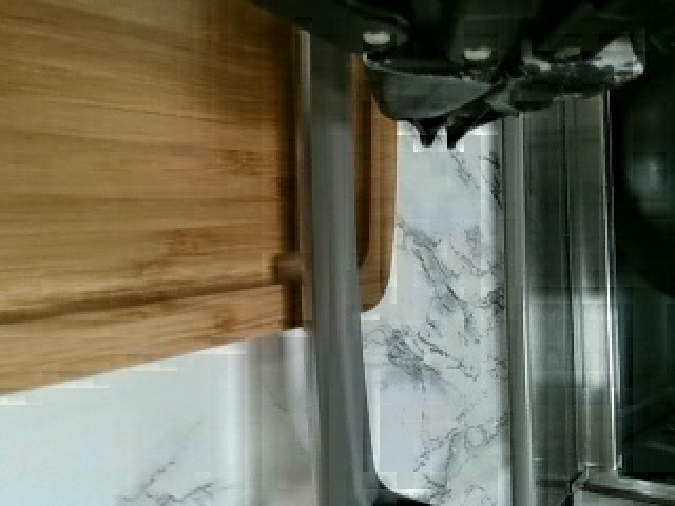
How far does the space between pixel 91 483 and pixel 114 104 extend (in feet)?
0.317

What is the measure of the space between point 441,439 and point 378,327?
0.070 m

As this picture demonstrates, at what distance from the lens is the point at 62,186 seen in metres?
0.144

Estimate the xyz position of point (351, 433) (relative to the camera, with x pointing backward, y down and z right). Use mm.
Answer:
(-181, 50, 4)

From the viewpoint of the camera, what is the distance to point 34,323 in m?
0.139

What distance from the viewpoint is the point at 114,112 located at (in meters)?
0.154

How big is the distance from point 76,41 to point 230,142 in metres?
0.048

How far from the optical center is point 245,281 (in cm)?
18.4

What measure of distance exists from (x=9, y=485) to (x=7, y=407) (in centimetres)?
1.8

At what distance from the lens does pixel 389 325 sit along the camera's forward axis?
0.269 meters

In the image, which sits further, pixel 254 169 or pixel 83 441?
pixel 254 169

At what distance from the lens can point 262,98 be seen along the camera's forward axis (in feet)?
0.625

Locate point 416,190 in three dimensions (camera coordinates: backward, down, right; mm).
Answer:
(-287, -28, 35)

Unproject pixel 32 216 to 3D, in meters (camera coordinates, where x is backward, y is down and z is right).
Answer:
(-0.139, -0.008, -0.065)

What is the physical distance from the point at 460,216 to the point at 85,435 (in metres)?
0.205

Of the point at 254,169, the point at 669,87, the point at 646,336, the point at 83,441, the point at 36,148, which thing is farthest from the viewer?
the point at 646,336

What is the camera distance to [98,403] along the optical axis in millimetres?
170

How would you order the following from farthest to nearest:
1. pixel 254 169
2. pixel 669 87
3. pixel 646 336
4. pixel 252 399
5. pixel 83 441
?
pixel 646 336, pixel 669 87, pixel 252 399, pixel 254 169, pixel 83 441

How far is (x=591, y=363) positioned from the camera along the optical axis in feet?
1.060

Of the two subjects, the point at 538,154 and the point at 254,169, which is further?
the point at 538,154

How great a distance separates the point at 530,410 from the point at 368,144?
0.186 metres

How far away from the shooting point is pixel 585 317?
325 mm

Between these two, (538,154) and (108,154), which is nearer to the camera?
(108,154)
